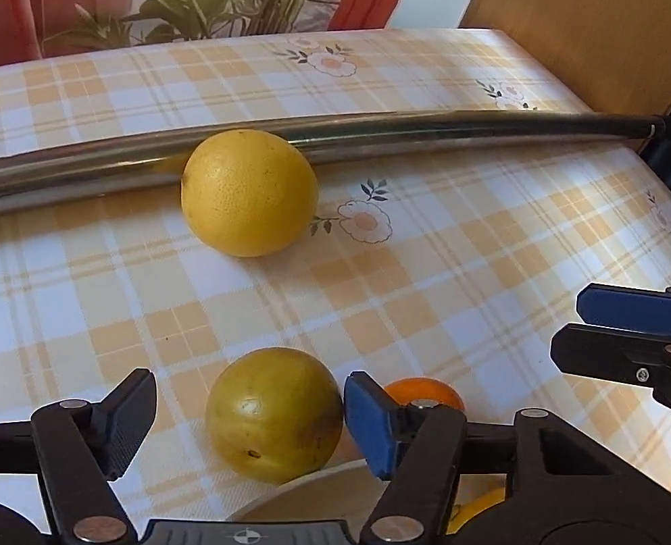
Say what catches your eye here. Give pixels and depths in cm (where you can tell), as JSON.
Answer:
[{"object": "plate", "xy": [299, 490], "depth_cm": 14.7}, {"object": "orange fruit", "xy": [424, 392]}, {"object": "greenish-yellow fruit", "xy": [275, 416], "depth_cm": 14.7}]

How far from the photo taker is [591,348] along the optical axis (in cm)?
16.9

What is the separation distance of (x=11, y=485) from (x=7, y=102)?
224 mm

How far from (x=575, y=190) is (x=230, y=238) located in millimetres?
296

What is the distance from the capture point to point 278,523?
2.49 inches

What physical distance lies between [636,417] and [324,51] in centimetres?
34.6

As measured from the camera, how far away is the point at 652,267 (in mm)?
352

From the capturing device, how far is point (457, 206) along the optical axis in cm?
30.4

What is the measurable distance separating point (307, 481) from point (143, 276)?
0.113 meters

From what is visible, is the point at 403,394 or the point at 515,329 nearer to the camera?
the point at 403,394

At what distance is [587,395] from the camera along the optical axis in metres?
0.251

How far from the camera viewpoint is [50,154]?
0.193 m

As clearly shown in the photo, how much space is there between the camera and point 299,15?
0.632 m

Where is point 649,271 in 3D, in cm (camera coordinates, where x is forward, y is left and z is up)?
(34.7, -25.1, 0.0)

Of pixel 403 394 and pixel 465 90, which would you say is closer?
pixel 403 394

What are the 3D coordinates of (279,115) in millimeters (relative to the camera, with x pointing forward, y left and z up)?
(305, 33, 98)

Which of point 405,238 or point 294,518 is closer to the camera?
point 294,518

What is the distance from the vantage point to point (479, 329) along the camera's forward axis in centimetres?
25.2
